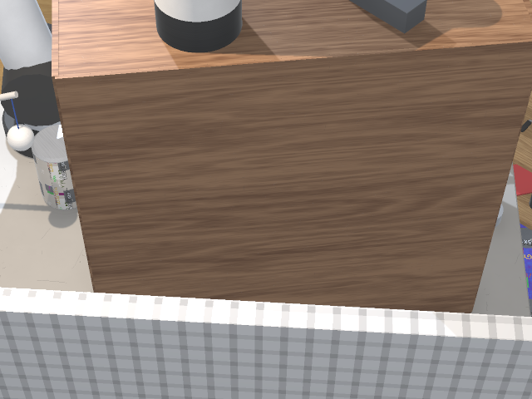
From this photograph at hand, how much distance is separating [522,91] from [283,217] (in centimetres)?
30.6

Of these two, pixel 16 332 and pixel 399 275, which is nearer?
pixel 16 332

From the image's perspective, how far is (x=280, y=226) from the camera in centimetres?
126.7

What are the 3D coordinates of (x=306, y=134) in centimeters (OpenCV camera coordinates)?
(4.3, -7.0, 115.3)

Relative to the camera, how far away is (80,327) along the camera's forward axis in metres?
0.752

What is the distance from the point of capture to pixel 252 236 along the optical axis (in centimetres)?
127.4

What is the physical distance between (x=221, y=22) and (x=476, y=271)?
1.738 feet

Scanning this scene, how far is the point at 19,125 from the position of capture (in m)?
1.391

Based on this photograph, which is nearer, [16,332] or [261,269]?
[16,332]

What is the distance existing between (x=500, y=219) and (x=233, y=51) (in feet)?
2.085

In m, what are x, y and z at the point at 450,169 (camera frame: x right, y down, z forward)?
(0.211, -0.035, 1.226)

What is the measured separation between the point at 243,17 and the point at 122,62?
0.139m

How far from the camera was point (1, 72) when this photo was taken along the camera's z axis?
200.8 centimetres

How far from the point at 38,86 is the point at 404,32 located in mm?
645

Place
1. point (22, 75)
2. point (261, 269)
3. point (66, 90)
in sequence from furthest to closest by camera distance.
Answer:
point (22, 75) > point (261, 269) > point (66, 90)

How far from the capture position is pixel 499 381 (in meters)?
0.772

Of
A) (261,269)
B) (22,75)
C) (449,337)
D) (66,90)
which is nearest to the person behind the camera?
(449,337)

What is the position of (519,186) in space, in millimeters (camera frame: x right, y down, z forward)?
(634, -32, 2687)

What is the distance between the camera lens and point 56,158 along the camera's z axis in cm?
149.5

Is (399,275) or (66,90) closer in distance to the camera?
(66,90)

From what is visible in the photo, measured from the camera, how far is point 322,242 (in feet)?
4.264

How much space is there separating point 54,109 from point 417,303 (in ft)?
1.959

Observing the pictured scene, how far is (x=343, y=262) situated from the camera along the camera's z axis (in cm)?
133.6
